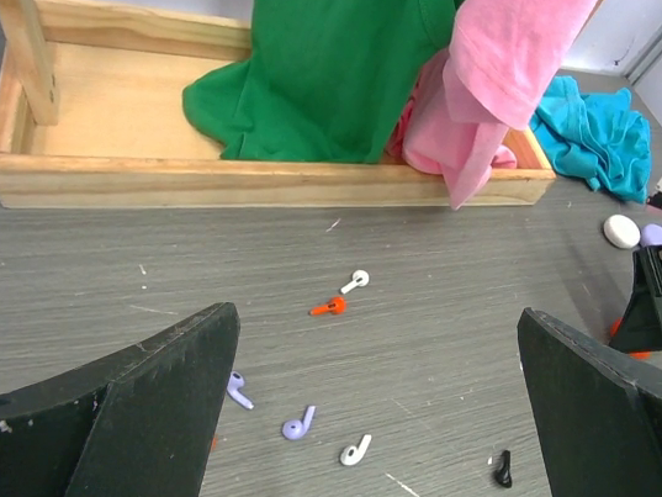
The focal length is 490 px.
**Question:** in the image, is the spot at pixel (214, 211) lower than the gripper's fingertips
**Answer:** no

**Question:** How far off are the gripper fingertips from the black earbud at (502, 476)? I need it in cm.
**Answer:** 32.3

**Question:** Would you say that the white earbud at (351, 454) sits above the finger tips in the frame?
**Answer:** no

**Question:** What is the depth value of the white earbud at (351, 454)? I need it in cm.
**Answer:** 38.3

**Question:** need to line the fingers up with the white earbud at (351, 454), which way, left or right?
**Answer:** left

